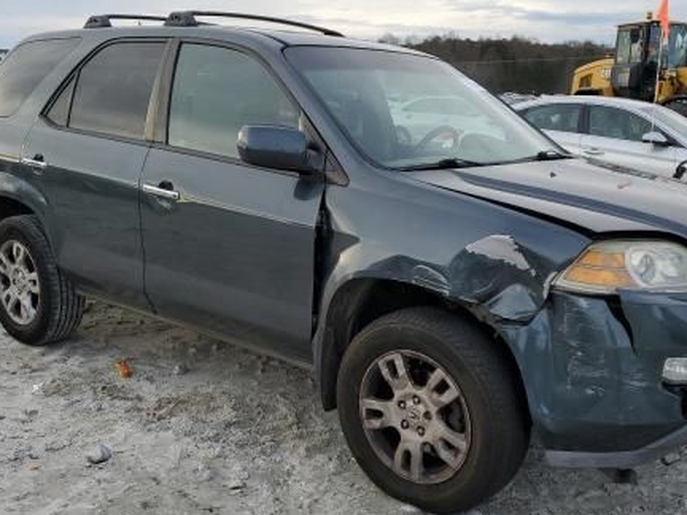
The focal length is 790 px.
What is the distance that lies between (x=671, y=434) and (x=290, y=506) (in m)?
1.43

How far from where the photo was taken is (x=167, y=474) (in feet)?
10.8

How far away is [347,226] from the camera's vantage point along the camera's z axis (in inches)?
119

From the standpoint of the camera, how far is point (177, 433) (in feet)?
12.0

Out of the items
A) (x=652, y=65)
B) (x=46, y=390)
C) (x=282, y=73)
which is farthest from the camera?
(x=652, y=65)

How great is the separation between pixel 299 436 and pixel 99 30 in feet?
8.09

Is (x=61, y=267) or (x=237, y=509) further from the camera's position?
(x=61, y=267)

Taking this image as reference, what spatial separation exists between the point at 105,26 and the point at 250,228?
187 cm

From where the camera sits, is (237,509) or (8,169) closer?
(237,509)

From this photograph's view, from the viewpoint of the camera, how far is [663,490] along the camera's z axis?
319cm

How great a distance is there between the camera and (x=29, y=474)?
3275mm

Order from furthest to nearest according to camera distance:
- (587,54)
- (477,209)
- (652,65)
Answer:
(587,54), (652,65), (477,209)

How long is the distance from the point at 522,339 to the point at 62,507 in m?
1.84

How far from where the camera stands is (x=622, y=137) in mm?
9537

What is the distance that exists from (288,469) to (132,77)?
83.1 inches

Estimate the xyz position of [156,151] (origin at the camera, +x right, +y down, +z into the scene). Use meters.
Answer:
(-0.88, -0.50, 3.78)

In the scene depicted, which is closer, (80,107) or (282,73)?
(282,73)

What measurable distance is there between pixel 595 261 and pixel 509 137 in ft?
4.87

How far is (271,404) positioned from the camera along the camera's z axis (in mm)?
3949

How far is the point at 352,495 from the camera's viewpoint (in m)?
3.13

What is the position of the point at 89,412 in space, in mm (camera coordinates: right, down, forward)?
(-1223, 750, 3862)

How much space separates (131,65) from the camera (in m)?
4.07

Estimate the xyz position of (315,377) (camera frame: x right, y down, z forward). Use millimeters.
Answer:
(-114, 497, 3269)
